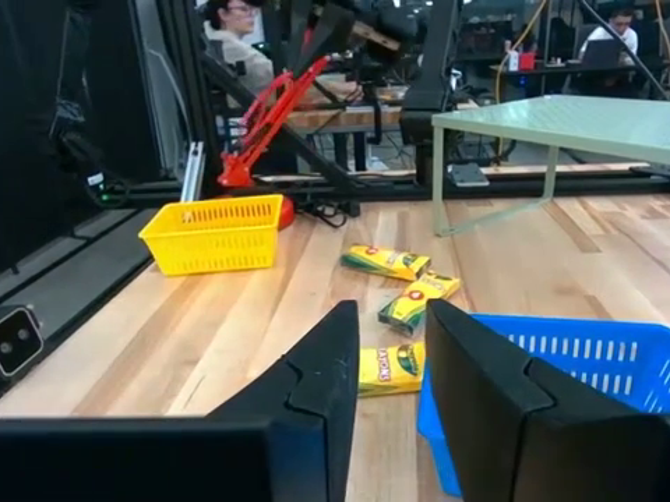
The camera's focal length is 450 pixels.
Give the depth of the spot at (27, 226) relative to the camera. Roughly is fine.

291 cm

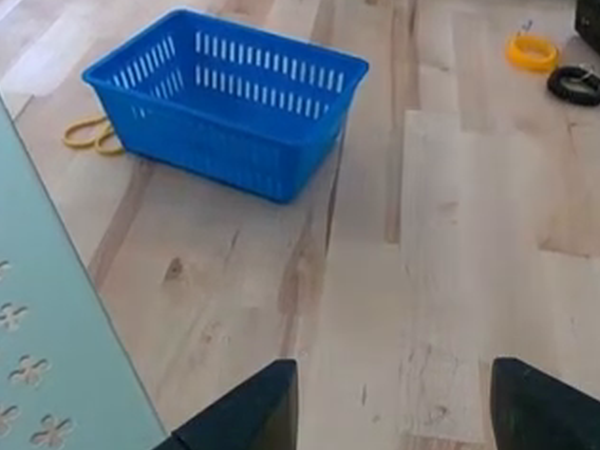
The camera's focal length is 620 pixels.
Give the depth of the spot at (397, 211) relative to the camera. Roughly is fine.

39 cm

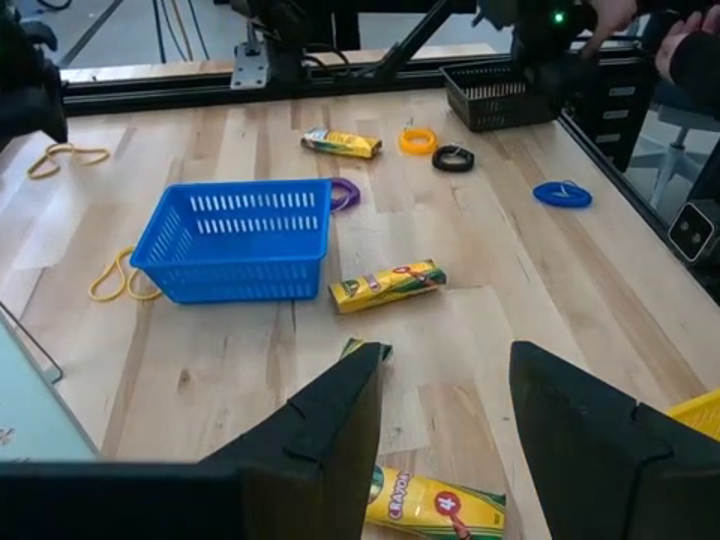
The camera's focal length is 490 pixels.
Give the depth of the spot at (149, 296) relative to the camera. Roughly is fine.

44 cm

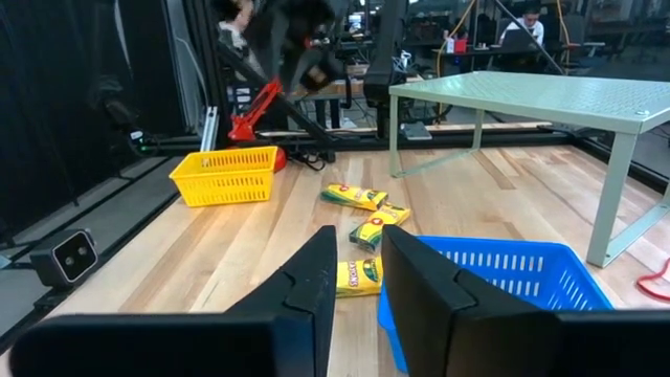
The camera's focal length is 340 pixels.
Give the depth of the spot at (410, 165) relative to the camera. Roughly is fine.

63 cm

